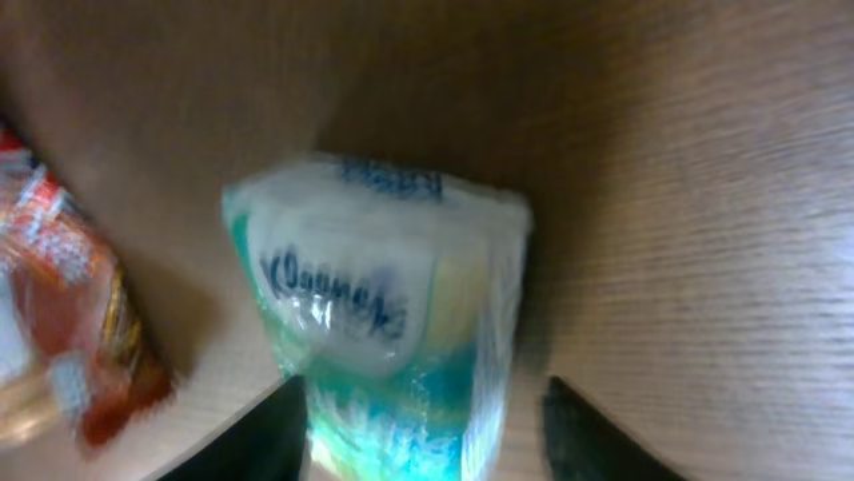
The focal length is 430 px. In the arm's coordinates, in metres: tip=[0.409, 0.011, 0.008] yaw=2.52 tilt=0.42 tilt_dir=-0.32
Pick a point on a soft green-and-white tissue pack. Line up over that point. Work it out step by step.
Soft green-and-white tissue pack: pixel (380, 246)
Where the gripper would land: (422, 397)
Error right in the image ~ -0.004 m
Error up in the image ~ 0.042 m
Image right, in the arm's axes = (cos(yaw), sin(yaw)) = (cos(2.52), sin(2.52)) = (-0.813, 0.582)
Image up, in the arm's axes = (-sin(yaw), cos(yaw)) = (-0.582, -0.813)
Move = error right * image right + error up * image up = -0.004 * (-0.813, 0.582) + 0.042 * (-0.582, -0.813) = (-0.021, -0.036) m
Goal = tip + move = (0.409, 0.011) + (-0.021, -0.036) = (0.388, -0.025) m
Length of the move = sqrt((-0.021)**2 + (-0.036)**2) = 0.042 m
Lined up already (within 0.02 m)? 0.042 >= 0.02, so no
